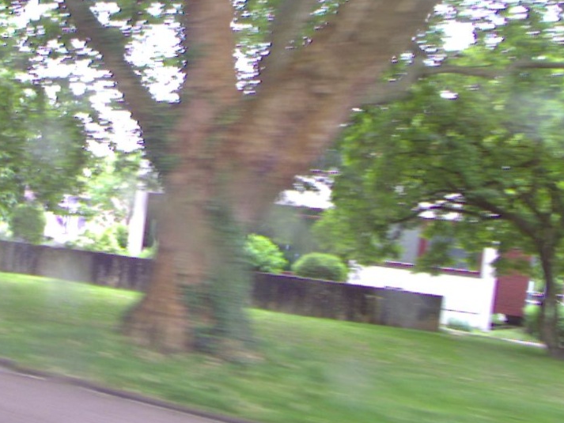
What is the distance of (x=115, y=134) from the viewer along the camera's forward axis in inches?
756

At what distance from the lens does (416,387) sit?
1105cm

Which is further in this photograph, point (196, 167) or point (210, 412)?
point (196, 167)

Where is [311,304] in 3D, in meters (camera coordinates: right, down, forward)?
(0.95, 3.12, 27.97)

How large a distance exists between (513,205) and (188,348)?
15.8 metres

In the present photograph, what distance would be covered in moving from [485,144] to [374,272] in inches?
410

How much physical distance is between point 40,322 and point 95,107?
7570 millimetres

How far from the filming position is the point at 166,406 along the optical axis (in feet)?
25.4

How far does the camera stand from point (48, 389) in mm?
7789

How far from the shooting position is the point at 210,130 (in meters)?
10.1

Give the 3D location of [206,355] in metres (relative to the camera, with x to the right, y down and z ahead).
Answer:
(-0.91, 1.71, 9.62)

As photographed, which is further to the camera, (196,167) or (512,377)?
(512,377)

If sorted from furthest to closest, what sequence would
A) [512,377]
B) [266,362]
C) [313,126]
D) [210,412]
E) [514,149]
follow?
[514,149], [512,377], [313,126], [266,362], [210,412]

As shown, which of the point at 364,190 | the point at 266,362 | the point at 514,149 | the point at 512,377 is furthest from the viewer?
the point at 514,149

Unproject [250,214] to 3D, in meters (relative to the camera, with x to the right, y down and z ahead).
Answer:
(-0.42, 0.04, 10.30)

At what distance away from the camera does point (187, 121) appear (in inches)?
400

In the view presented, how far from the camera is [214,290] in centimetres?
976

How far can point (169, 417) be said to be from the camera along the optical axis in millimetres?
7412

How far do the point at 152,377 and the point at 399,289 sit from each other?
68.1 feet

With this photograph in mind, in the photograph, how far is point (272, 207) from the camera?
1091cm

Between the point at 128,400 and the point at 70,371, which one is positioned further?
the point at 70,371

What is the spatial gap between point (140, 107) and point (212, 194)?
152 cm

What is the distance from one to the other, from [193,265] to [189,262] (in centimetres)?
7
